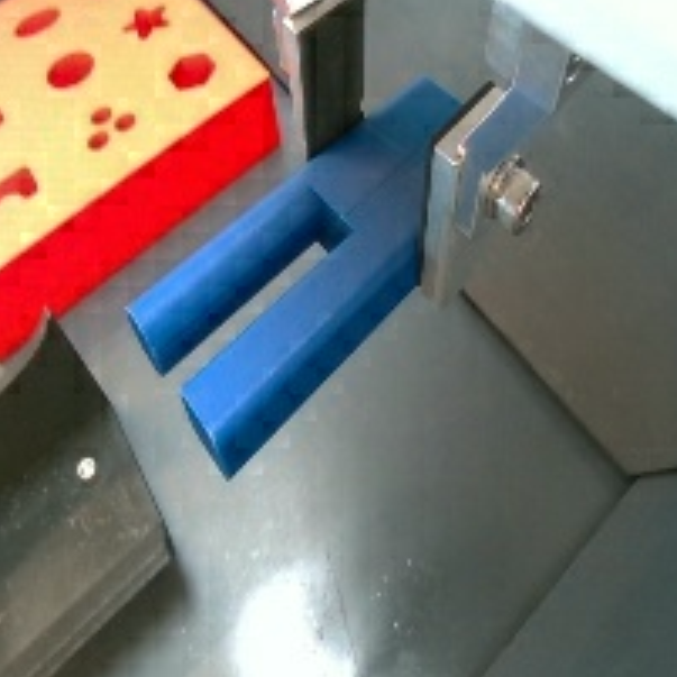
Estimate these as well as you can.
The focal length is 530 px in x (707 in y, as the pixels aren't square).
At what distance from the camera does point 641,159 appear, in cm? 26.0 centimeters
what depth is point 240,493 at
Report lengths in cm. 29.8 centimeters
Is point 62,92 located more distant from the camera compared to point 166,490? Yes
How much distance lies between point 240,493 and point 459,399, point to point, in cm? 13.2 centimeters
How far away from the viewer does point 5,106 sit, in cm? 38.5 centimeters
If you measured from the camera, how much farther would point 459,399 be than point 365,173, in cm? 17.4 centimeters
